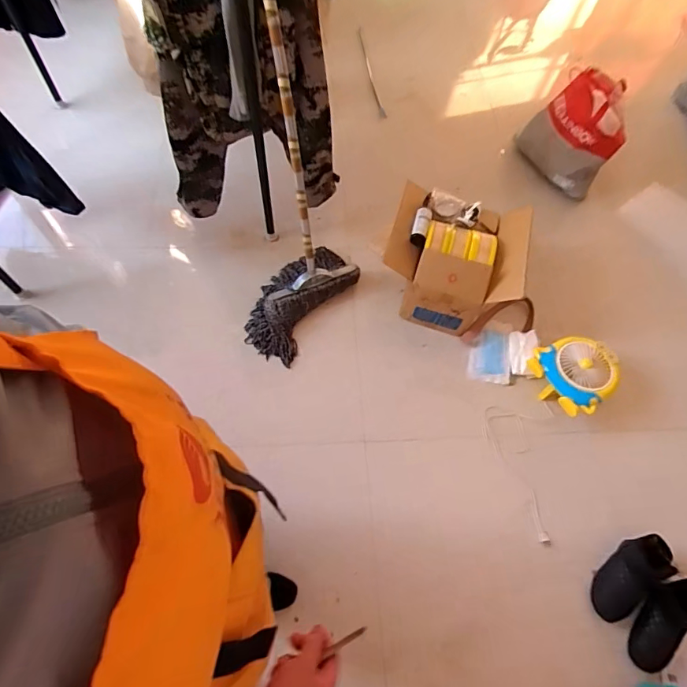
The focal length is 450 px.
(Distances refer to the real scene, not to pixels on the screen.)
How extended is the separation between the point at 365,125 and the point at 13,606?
2447 mm

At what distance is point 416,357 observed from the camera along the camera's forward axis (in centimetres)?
166.0

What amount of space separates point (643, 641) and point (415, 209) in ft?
4.62

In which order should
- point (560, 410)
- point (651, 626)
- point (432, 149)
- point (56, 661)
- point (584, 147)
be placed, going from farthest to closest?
point (432, 149)
point (584, 147)
point (560, 410)
point (651, 626)
point (56, 661)

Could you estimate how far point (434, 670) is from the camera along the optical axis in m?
1.23

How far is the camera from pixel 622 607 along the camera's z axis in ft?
4.14

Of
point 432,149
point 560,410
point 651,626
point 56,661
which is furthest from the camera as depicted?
point 432,149

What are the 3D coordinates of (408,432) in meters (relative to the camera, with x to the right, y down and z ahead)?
(0.218, 0.297, 1.505)

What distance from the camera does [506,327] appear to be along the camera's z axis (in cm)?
167.6

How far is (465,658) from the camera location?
4.082 ft

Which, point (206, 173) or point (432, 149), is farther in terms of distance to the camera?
point (432, 149)

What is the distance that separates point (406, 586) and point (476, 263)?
3.275ft

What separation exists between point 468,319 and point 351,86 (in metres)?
1.43

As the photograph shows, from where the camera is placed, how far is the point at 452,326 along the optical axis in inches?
66.71

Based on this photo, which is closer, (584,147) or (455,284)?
(455,284)

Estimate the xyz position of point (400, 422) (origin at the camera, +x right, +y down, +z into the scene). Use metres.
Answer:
(0.194, 0.268, 1.523)

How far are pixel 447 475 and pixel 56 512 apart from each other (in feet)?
4.48

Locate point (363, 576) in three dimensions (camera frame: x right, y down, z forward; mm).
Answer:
(58, 674, 1301)

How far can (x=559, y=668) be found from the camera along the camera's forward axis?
1.23m

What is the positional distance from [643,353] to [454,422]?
912 millimetres

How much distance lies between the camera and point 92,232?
71.00 inches

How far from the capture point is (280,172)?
160.4cm

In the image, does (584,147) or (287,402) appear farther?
(584,147)
